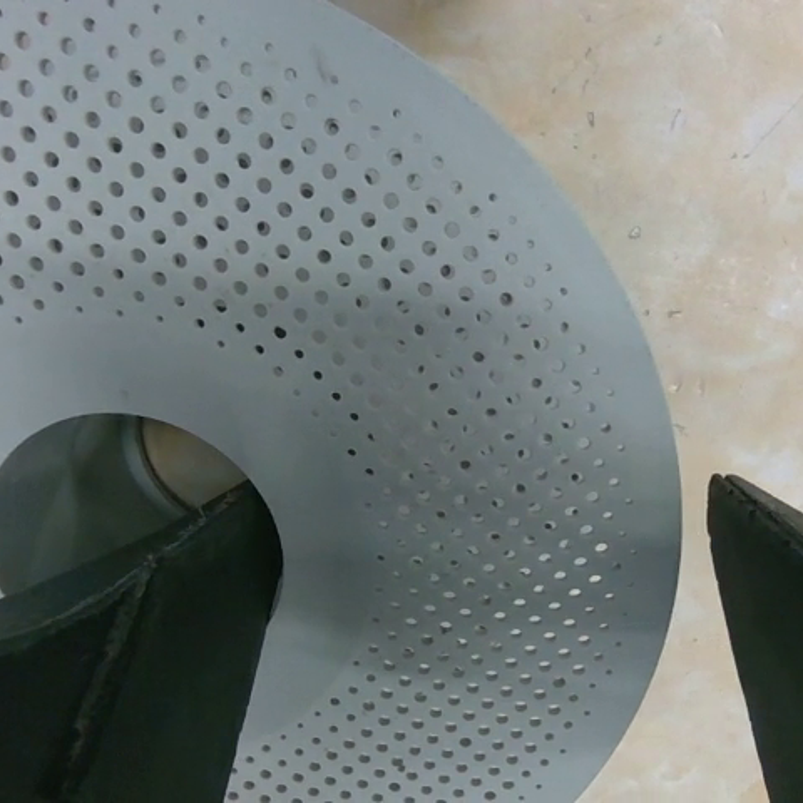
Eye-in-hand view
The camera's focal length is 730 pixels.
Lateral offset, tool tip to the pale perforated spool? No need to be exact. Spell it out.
fifty millimetres to the left

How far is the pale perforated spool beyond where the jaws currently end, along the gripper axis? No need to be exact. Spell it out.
thirteen millimetres

